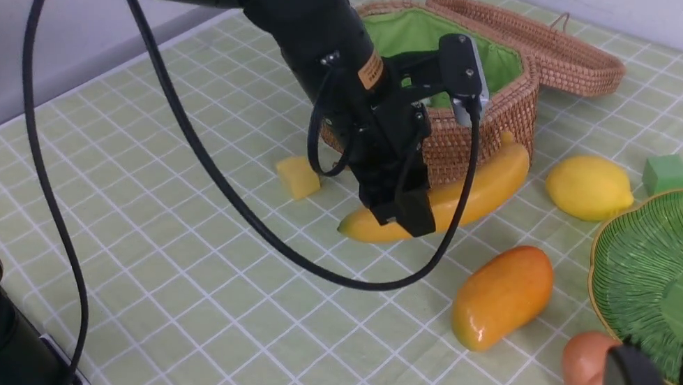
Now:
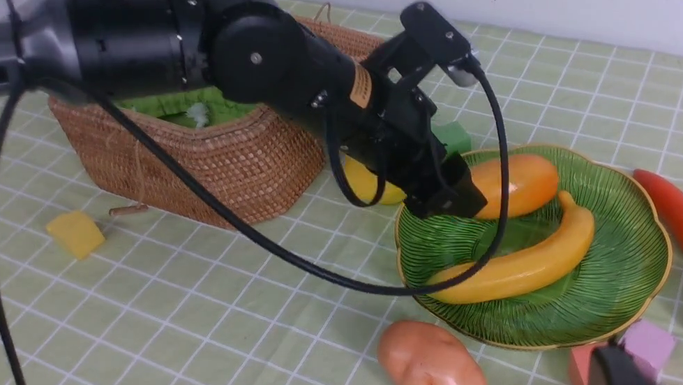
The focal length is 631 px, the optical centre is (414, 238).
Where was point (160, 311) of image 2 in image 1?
[355, 263]
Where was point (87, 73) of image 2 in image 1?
moved
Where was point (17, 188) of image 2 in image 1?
[255, 125]
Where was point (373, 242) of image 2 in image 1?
[563, 254]
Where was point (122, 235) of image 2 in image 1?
[335, 188]
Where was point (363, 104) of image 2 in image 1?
moved
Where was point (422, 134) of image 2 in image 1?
moved
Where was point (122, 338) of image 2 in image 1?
[318, 278]
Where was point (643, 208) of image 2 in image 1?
out of view
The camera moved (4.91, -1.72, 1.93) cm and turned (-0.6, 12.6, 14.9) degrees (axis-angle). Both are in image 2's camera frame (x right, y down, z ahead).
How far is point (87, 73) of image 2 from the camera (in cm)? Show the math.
In image 1: it moved, so can't triangulate
Depth by eye ≈ 33.4 cm
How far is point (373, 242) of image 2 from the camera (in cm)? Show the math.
In image 1: (563, 254)
Lens distortion: small
With the camera's turn undone = (563, 254) rotated by (0.6, -12.6, -14.9) degrees = (421, 227)
Shift in x = 421 − 373 = 48 px
Pixels from centre = 421 − 414 = 7 px
Depth = (focal length × move right − pixels from centre × move ahead) / shift = (631 × 4.91 − 7 × 1.93) / 48 = (3098.21 − 13.51) / 48 = 3084.7 / 48 = 64.3 cm
